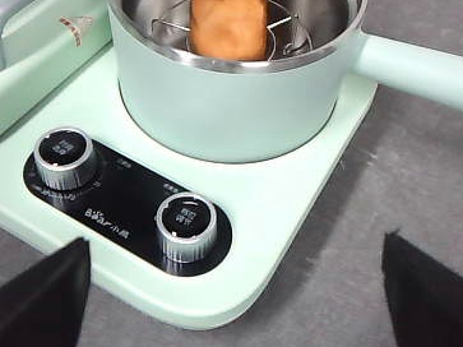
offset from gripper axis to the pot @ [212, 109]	left: 1.3 cm, then down: 4.0 cm
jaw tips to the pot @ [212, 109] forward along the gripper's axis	19.6 cm
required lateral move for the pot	left
